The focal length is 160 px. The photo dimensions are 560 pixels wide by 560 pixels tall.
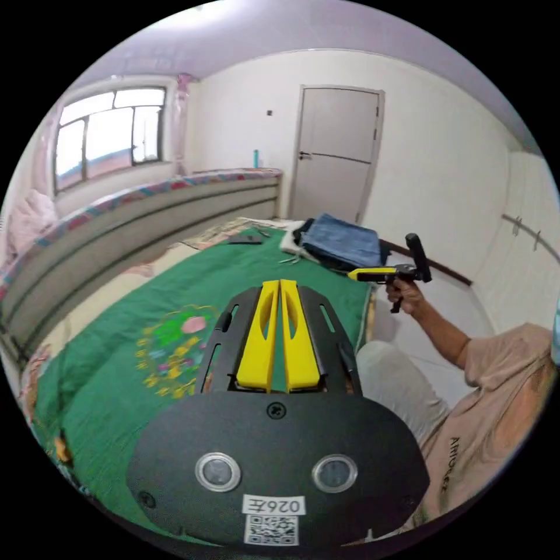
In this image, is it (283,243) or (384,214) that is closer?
(283,243)

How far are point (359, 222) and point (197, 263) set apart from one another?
2.345 metres

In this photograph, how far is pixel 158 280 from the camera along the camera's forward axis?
1.781 feet

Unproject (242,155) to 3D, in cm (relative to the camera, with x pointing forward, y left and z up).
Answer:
(227.0, 67.9, 224.1)

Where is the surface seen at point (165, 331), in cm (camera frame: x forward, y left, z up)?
(39.5, 33.5, -13.2)

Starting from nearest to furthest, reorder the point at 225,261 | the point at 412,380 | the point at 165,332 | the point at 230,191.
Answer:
the point at 412,380, the point at 165,332, the point at 225,261, the point at 230,191

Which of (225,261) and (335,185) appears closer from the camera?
(225,261)

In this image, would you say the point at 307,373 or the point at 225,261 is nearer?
the point at 307,373

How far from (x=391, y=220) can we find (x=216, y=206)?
7.453 feet

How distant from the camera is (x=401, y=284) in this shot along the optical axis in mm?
309

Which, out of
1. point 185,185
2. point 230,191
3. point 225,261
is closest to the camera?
point 225,261

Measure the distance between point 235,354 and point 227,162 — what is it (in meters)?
3.409

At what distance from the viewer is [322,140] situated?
1.738 meters

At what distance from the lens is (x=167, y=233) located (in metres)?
1.141

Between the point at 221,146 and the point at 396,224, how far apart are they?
10.640 ft

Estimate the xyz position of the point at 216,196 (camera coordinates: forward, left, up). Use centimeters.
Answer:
(146.4, 66.4, 90.5)

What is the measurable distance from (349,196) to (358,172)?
39.0 centimetres

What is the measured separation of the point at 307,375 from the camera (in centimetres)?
6.4

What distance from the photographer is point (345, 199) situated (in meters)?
2.126

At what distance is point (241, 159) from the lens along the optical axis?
2.318 metres

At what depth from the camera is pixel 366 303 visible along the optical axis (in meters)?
0.558

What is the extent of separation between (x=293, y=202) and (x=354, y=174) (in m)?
1.056

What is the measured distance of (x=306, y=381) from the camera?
0.062 meters
